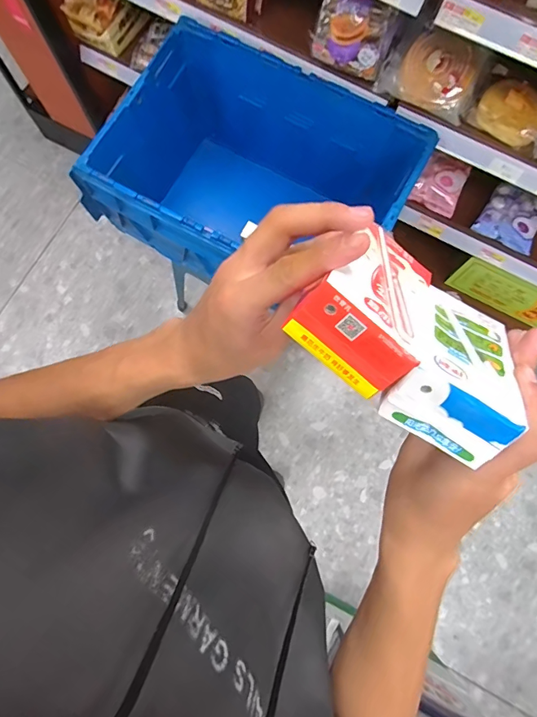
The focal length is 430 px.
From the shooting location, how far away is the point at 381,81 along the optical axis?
864mm

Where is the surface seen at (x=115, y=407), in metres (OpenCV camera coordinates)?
(-0.126, 0.040, 0.354)

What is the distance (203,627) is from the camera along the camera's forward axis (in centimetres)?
24.3

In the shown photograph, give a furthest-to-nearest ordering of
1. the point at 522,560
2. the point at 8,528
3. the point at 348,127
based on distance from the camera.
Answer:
the point at 522,560 → the point at 348,127 → the point at 8,528

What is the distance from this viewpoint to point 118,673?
0.602 ft

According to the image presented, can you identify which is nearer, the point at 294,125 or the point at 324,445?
the point at 294,125

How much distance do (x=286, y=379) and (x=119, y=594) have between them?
1.339 meters

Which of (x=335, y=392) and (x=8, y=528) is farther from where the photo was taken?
(x=335, y=392)

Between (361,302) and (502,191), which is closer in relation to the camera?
(361,302)

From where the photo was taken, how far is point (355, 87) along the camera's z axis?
855 mm

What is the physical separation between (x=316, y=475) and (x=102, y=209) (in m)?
1.058

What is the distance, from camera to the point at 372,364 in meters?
0.225

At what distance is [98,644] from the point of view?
0.188 meters

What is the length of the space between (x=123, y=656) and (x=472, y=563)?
154.9cm

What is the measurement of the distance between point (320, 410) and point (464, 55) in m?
1.050

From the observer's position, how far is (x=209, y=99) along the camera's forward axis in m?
1.025

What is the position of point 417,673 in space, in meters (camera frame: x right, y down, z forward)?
(0.111, 0.235, 0.321)

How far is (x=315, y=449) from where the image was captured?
1.505 m

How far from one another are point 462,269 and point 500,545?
0.949m

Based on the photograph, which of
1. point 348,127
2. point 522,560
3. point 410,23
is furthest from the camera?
point 522,560

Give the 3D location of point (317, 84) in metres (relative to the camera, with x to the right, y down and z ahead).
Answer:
(0.102, -0.565, 0.888)

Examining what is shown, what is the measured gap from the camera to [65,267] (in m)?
1.670

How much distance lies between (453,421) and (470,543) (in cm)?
153.6
